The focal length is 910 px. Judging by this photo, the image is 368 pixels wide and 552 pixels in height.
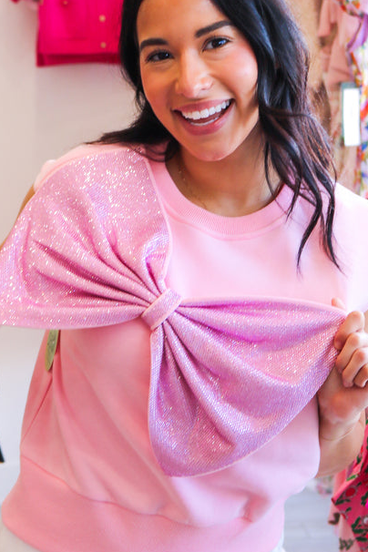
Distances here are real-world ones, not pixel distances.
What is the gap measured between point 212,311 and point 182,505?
0.22 m

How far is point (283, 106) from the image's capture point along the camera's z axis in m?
1.14

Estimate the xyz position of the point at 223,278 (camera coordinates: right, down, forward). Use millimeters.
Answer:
(47, 3, 1074)

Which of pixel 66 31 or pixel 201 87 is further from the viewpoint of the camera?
pixel 66 31

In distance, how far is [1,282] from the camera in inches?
39.4

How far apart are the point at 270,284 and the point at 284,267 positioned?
0.03 m

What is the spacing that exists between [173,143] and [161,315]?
11.7 inches

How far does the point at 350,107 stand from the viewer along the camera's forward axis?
272 cm

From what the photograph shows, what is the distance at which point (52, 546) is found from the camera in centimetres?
106

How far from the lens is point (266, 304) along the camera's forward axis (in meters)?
1.02

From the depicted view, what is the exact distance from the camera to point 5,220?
3367mm

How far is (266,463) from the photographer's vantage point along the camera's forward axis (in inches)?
41.9

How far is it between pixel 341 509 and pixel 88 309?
0.71 m

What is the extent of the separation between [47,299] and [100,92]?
2.43 meters

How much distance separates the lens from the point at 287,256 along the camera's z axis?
1.10m

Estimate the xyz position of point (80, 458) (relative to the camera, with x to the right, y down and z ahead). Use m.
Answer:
(-0.12, 0.21, 1.06)

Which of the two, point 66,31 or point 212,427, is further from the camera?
point 66,31

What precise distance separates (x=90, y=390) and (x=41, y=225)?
8.0 inches

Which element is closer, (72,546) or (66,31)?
(72,546)

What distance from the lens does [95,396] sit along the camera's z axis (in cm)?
108

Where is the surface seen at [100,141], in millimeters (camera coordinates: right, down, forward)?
(-110, -178, 1213)
